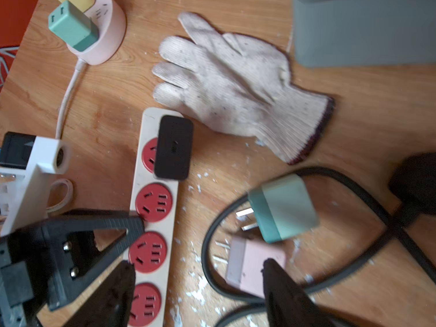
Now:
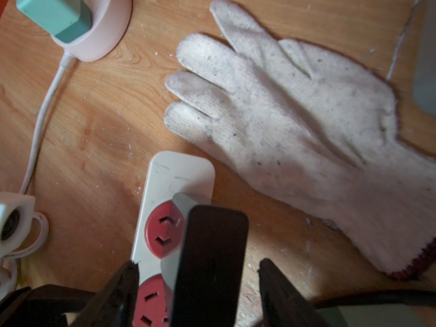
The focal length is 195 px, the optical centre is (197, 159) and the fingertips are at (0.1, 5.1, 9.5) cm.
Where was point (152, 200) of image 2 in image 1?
[145, 137]
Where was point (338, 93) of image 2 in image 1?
[256, 62]
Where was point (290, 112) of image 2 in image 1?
[229, 76]
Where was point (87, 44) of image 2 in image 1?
[95, 51]
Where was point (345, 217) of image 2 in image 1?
[262, 132]
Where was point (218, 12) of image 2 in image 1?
[184, 20]
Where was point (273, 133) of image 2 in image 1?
[219, 90]
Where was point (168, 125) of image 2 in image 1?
[156, 98]
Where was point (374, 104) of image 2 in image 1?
[274, 65]
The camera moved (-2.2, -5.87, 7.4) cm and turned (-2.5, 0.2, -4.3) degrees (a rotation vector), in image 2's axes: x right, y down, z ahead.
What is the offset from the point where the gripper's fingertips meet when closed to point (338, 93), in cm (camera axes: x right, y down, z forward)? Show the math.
In image 1: (256, 62)
Lens distortion: small
With the camera's turn undone = (256, 62) rotated by (2.5, -0.2, 4.3) degrees = (264, 56)
Parallax in x = 264 − 338 = -74 px
Pixels from centre = 264 − 197 = 67 px
Depth = (focal length × move right − pixels from centre × move ahead) / parallax = (195 × (-2.2) − 67 × 7.4) / (-74) = (-429 − 495.8) / (-74) = -924.8 / (-74) = 12.5 cm
Right of the camera ≈ 9.1 cm
Down from the camera ≈ -4.0 cm
Offset = (right, down, depth) − fingertips = (9.1, -4.0, 12.5) − (0.1, 5.1, 9.5) = (9.0, -9.1, 3.0) cm
Between the fingers? no
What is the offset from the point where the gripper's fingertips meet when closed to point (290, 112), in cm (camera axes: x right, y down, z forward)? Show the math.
In image 1: (229, 76)
Lens distortion: small
With the camera's turn undone = (229, 76) rotated by (2.5, -0.2, 4.3) degrees = (235, 69)
Parallax in x = 235 − 290 = -55 px
Pixels from centre = 235 − 197 = 38 px
Depth = (focal length × move right − pixels from centre × move ahead) / parallax = (195 × (-2.2) − 38 × 7.4) / (-55) = (-429 − 281.2) / (-55) = -710.2 / (-55) = 12.9 cm
Right of the camera ≈ 6.2 cm
Down from the camera ≈ -2.9 cm
Offset = (right, down, depth) − fingertips = (6.2, -2.9, 12.9) − (0.1, 5.1, 9.5) = (6.1, -8.0, 3.4) cm
Between the fingers? no
